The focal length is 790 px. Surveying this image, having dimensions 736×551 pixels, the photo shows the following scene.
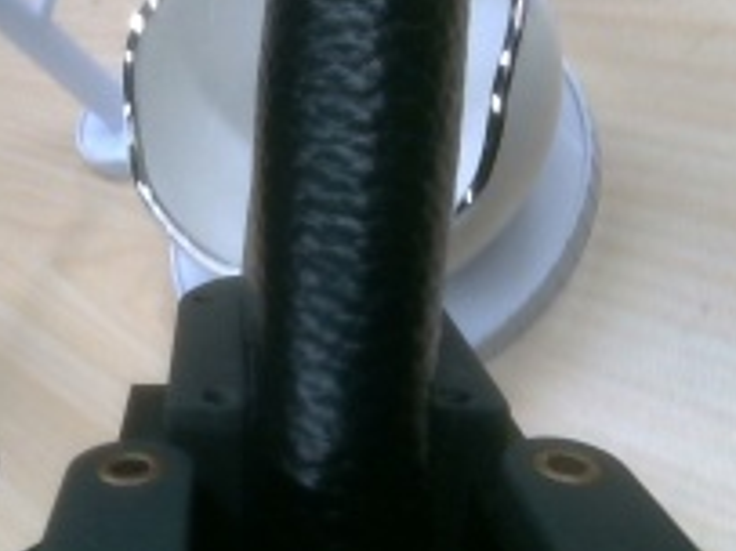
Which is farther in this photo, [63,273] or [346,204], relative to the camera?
[63,273]

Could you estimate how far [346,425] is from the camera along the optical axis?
7.3 cm

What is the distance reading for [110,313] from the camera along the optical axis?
34.8 centimetres

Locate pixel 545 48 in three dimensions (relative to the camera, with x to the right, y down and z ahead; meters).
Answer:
(0.046, -0.060, 0.222)

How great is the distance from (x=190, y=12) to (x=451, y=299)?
129 mm

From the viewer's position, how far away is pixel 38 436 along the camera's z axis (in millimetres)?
335

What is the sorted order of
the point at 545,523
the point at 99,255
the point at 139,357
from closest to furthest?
the point at 545,523 < the point at 139,357 < the point at 99,255

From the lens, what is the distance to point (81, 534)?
5.9 centimetres

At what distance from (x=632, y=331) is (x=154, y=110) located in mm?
170

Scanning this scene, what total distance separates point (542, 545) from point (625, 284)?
0.217 meters

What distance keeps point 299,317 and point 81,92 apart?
317 millimetres

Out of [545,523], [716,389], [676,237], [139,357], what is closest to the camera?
[545,523]

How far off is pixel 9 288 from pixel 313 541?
14.08 inches

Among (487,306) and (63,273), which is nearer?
(487,306)

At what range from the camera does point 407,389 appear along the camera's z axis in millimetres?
75

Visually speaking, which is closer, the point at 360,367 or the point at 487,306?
the point at 360,367

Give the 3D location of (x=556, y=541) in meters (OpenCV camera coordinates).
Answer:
(0.014, 0.021, 0.065)

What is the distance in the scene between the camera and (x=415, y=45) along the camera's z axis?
0.075 meters

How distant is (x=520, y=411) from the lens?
265 millimetres

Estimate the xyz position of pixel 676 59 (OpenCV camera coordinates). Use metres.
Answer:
(0.105, -0.075, 0.298)

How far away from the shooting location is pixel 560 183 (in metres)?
0.276

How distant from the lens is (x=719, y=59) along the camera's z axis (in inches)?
11.49

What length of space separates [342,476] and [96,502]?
22mm
